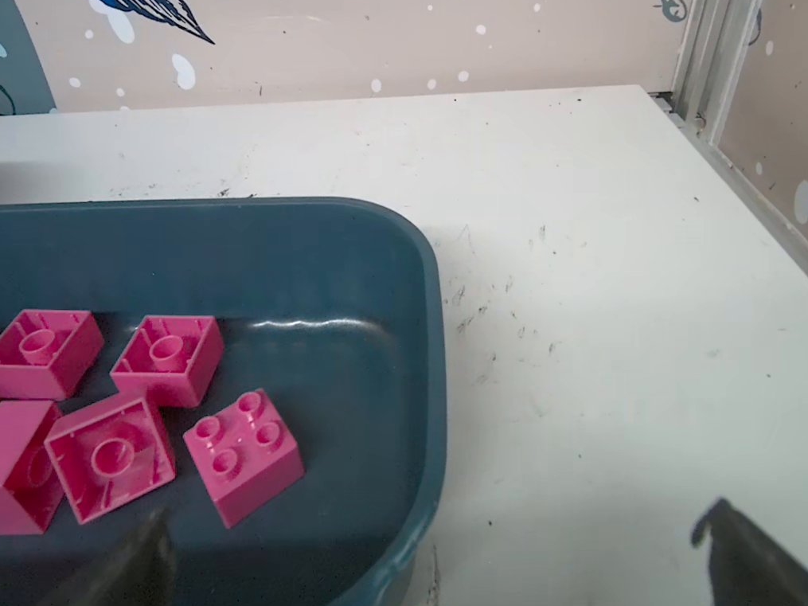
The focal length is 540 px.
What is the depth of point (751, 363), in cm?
25.2
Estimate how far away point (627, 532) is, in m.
0.194
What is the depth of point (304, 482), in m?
0.207
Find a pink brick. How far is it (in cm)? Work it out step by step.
Location: (241, 443)
Endpoints: (219, 412), (269, 499)
Apparent span = √((269 − 219)² + (499 − 412)²) = 100 px
Real span ≈ 3.6 cm
Distance = focal length × real span ÷ apparent span = 540 × 3.6 ÷ 100 = 19.4 cm
